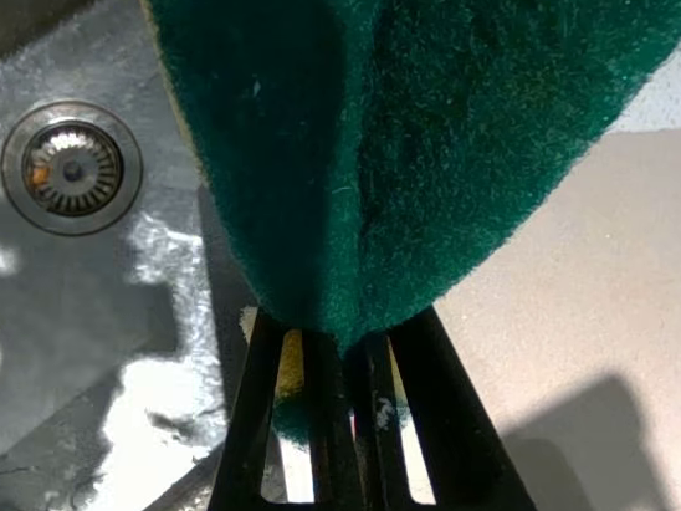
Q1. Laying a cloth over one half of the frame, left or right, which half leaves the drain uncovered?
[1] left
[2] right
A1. 2

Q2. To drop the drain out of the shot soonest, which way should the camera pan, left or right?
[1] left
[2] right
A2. 2

